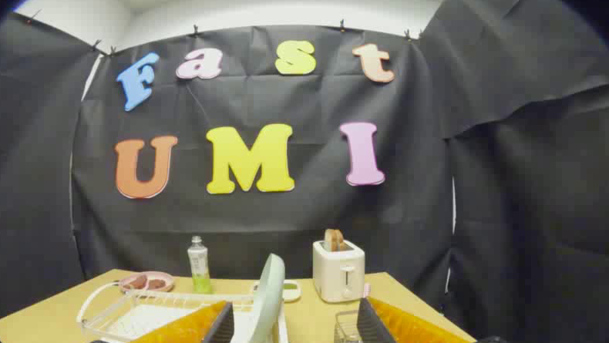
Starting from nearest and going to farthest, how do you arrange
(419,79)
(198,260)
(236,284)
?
(198,260) < (236,284) < (419,79)

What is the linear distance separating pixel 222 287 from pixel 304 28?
1.379m

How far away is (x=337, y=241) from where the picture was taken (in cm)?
67.4

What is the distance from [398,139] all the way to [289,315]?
2.869 ft

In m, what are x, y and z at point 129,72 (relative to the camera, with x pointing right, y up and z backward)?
(-0.867, 0.630, -0.926)

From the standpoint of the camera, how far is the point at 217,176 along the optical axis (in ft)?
3.008

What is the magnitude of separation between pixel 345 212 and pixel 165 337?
2.899ft

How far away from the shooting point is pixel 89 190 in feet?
2.599

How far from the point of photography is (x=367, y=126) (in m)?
0.999

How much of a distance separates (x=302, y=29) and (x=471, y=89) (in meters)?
0.862

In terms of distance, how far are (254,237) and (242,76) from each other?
30.85 inches

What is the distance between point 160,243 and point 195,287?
1.083ft

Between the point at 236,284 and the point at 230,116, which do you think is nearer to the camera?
the point at 236,284

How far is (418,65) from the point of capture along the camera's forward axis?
1.081 meters

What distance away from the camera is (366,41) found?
110.5 cm

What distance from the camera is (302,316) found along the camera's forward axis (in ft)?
1.592

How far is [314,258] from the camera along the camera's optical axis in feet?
2.311

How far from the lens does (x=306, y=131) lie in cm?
98.9

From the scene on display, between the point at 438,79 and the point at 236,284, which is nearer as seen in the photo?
the point at 236,284

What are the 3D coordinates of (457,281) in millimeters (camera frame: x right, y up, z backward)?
(671, -511, -814)

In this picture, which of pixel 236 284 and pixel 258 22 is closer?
pixel 236 284

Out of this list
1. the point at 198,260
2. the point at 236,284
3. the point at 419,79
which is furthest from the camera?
the point at 419,79

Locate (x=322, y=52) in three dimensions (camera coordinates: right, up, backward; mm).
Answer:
(90, 667, -1072)
